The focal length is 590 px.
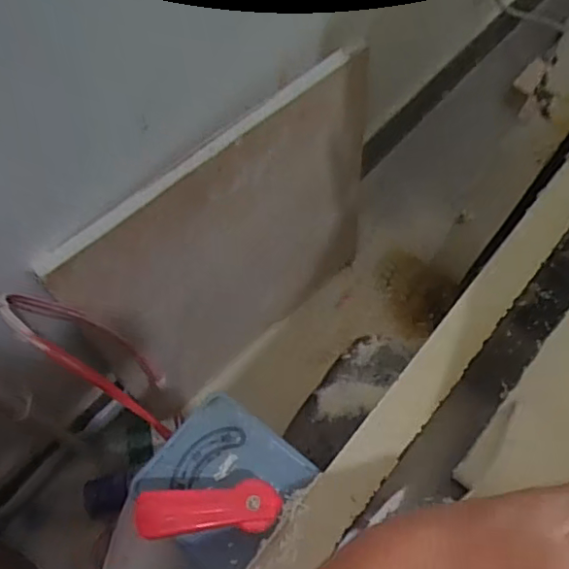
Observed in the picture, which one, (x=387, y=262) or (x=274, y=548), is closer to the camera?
(x=274, y=548)

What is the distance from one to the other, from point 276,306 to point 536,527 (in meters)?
0.745

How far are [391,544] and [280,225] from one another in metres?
0.634

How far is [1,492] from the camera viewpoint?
74.0 cm

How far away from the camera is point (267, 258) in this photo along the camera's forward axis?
86.9 cm

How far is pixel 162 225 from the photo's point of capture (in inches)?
25.46

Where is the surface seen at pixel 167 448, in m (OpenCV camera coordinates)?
(-0.076, 0.106, 0.381)

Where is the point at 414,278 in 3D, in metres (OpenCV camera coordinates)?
(0.237, -0.012, 1.071)

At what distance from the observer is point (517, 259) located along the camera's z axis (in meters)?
0.452

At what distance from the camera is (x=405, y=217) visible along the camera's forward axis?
120.8cm

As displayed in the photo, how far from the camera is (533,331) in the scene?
0.492 metres

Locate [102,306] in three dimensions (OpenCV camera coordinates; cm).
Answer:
(-20.7, 2.5, 66.6)

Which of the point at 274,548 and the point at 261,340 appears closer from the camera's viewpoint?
the point at 274,548

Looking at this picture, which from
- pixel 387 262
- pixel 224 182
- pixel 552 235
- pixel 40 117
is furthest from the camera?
pixel 387 262

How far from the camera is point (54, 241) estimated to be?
1.916 ft

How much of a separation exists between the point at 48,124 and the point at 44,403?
0.358m

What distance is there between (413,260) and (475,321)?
66.2 centimetres

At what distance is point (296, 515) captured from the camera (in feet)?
1.205

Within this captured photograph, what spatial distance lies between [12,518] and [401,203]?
884 millimetres

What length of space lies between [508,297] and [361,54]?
1.381ft

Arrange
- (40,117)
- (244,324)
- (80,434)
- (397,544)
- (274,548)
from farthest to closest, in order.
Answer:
(244,324) > (80,434) > (40,117) > (274,548) > (397,544)

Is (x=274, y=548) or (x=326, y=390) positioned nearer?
(x=274, y=548)

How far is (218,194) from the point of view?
2.227 feet
